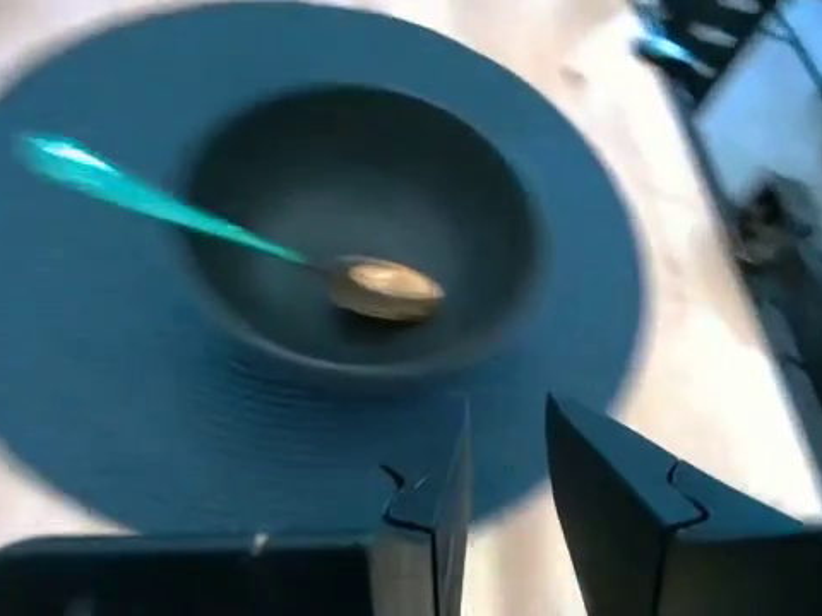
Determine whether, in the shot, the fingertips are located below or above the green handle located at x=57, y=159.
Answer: below
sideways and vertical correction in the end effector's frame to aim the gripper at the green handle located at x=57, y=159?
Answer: left: 13.2 centimetres, up: 4.2 centimetres
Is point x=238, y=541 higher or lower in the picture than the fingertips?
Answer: lower
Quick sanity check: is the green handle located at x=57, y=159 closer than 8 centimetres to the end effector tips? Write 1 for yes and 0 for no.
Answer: 0
